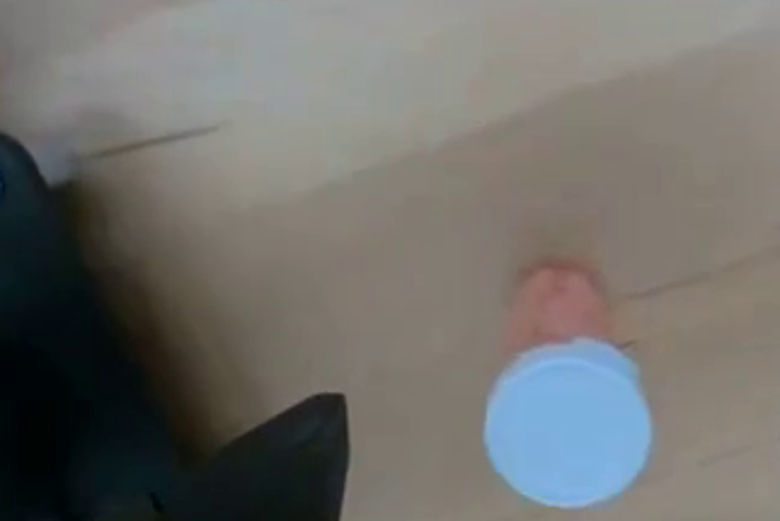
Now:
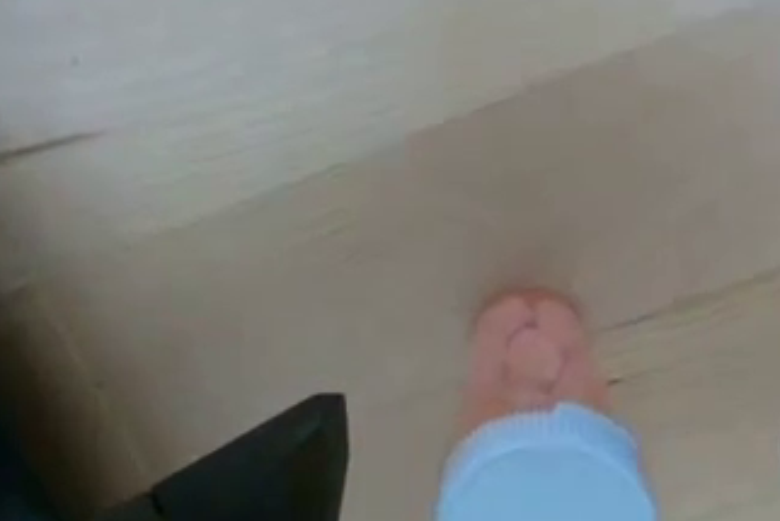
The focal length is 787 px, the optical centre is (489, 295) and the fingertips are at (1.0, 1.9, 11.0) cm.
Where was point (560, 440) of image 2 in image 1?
[580, 361]
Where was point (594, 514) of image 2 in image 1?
[605, 420]
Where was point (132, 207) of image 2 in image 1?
[234, 187]
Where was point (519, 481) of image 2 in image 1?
[550, 392]
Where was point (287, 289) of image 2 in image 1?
[359, 256]
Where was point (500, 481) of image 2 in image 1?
[535, 390]
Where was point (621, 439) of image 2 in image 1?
[627, 365]
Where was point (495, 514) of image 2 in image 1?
[530, 417]
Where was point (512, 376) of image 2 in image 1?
[543, 333]
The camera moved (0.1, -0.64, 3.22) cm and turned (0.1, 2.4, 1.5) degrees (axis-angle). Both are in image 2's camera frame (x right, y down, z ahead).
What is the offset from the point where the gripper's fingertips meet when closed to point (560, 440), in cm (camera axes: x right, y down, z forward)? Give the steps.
Match in image 1: (580, 361)
Lens distortion: small
Without the rotation = (580, 361) rotated by (-0.1, -2.4, -1.5) degrees = (548, 360)
Disparity in y = 360 - 440 = -80 px
Pixels from centre = 360 - 295 = 65 px
Depth = (focal length * move down - pixels from centre * move ahead) / disparity = (787 * (-0.64) - 65 * 3.22) / (-80) = (-503.68 - 209.3) / (-80) = -712.98 / (-80) = 8.9 cm
Right of the camera = (x - centre x) * depth / focal length = (560 - 489) * 8.9 / 787 = 0.8 cm
Down from the camera = (y - centre y) * depth / focal length = (440 - 295) * 8.9 / 787 = 1.6 cm
From the fingertips = (right, down, depth) - fingertips = (0.8, 1.6, 8.9) - (1.0, 1.9, 11.0) = (-0.2, -0.3, -2.1) cm
If I closed now, would that point be between the fingertips? yes
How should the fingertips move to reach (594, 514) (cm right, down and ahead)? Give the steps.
Match in image 1: (605, 420)
Lens distortion: small
Without the rotation = (605, 420) rotated by (-0.1, -2.4, -1.5) degrees = (575, 418)
Disparity in y = 418 - 514 = -96 px
Pixels from centre = 418 - 295 = 123 px
Depth = (focal length * move down - pixels from centre * move ahead) / disparity = (787 * (-0.64) - 123 * 3.22) / (-96) = (-503.68 - 396.06) / (-96) = -899.74 / (-96) = 9.4 cm
Right of the camera = (x - centre x) * depth / focal length = (594 - 489) * 9.4 / 787 = 1.3 cm
Down from the camera = (y - centre y) * depth / focal length = (514 - 295) * 9.4 / 787 = 2.6 cm
From the fingertips = (right, down, depth) - fingertips = (1.3, 2.6, 9.4) - (1.0, 1.9, 11.0) = (0.3, 0.7, -1.6) cm
If I closed now, would that point be between the fingertips? yes
